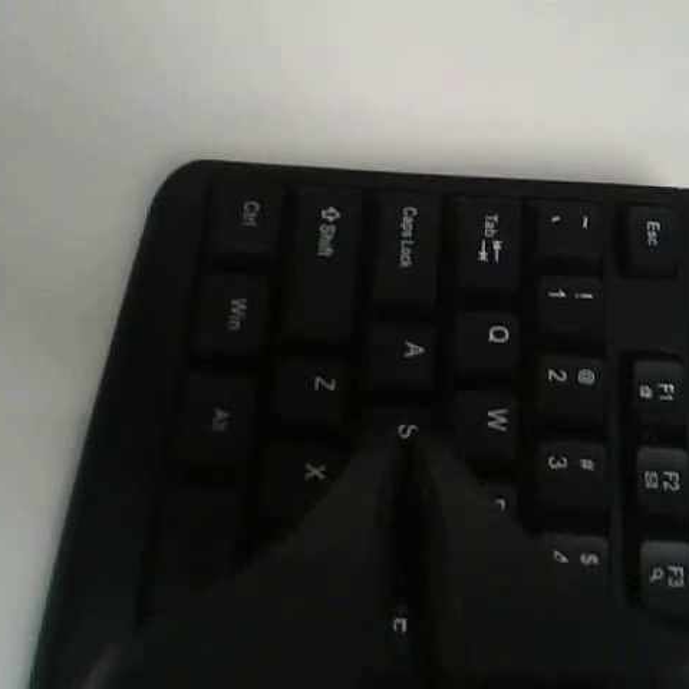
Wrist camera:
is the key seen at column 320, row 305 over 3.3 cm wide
no
